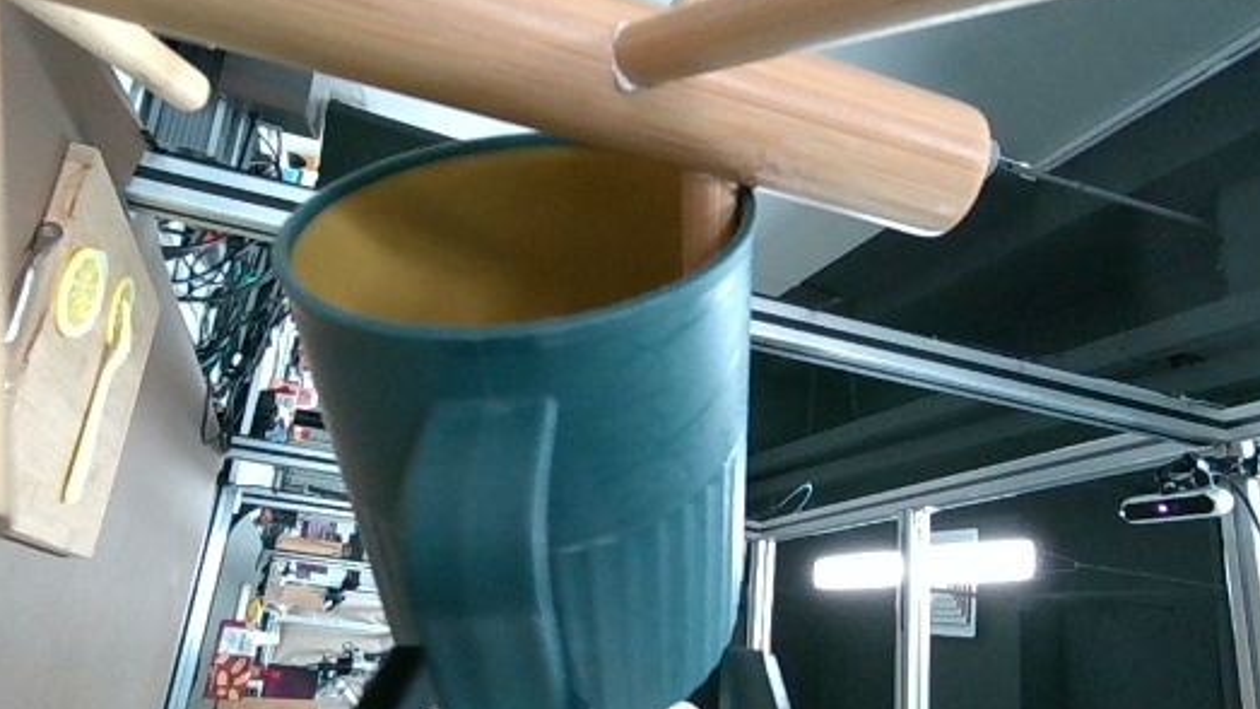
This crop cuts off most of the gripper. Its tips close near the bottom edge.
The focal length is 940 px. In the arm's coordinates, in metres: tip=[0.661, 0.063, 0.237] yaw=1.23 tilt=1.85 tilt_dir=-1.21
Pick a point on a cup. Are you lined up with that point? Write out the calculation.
Cup: at (531, 384)
Where the gripper would land, going straight down: (580, 693)
Offset right in the image ≈ 0.054 m (measured parallel to the ground, though from here the point appears left of the landing spot)
Offset up in the image ≈ -0.029 m (measured parallel to the ground, though from here the point appears above the landing spot)
Image right, in the arm's axes = (cos(yaw), sin(yaw)) = (cos(1.23), sin(1.23)) = (0.334, 0.942)
Image up, in the arm's axes = (-sin(yaw), cos(yaw)) = (-0.942, 0.334)
Move = offset right * image right + offset up * image up = 0.054 * (0.334, 0.942) + (-0.029) * (-0.942, 0.334) = (0.045, 0.041) m
Target = tip + move = (0.661, 0.063) + (0.045, 0.041) = (0.706, 0.104) m
Length of the move = sqrt(0.045^2 + 0.041^2) = 0.061 m
Lined up (within 0.02 m)? 0.061 >= 0.02, so no
